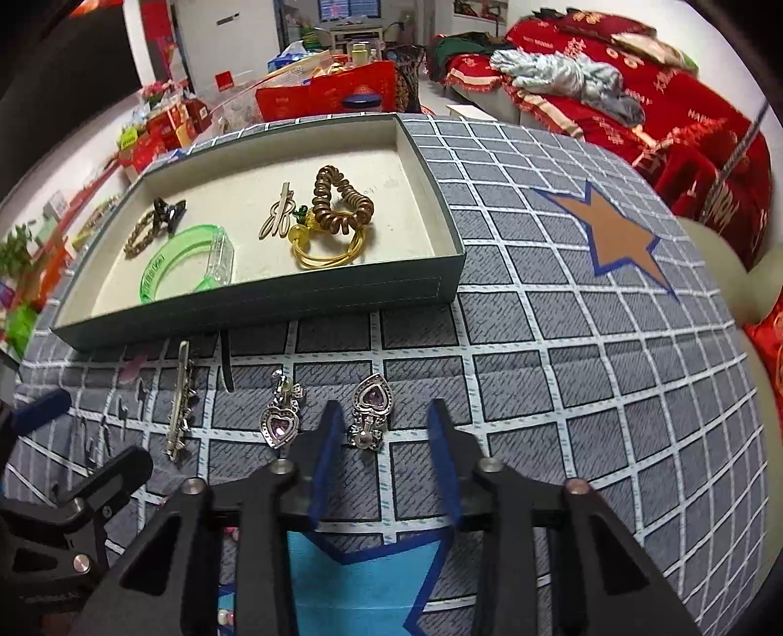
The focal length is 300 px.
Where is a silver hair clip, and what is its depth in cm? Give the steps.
Location: (373, 400)
Endpoints: (365, 449), (377, 374)
Size in the image = √((377 − 365)² + (449 − 374)²) = 76 px
Real size ≈ 3.4 cm
Depth = focal length × real size / size in the image = 300 × 3.4 / 76 = 13.4 cm
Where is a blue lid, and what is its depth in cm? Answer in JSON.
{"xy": [362, 100], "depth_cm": 51.5}
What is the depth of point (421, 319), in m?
0.15
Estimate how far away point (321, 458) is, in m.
0.09
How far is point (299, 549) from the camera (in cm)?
9.8
